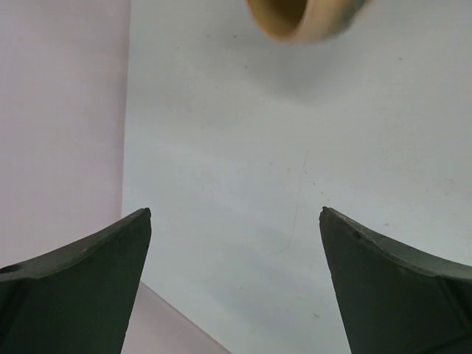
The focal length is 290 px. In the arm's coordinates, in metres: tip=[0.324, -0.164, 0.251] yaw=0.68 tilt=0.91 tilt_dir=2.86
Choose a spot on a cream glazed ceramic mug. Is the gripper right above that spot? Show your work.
Cream glazed ceramic mug: pixel (289, 21)
Going straight down, the gripper lands at: (356, 165)
Error right in the image ≈ -0.031 m
Error up in the image ≈ 0.132 m
Image right, in the arm's axes = (cos(yaw), sin(yaw)) = (cos(0.68), sin(0.68)) = (0.778, 0.629)
Image up, in the arm's axes = (-sin(yaw), cos(yaw)) = (-0.629, 0.778)
Move = error right * image right + error up * image up = -0.031 * (0.778, 0.629) + 0.132 * (-0.629, 0.778) = (-0.107, 0.083) m
New position = tip + move = (0.324, -0.164) + (-0.107, 0.083) = (0.217, -0.081) m
Length of the move = sqrt((-0.107)^2 + 0.083^2) = 0.135 m
Lined up (within 0.02 m)? 0.135 >= 0.02, so no
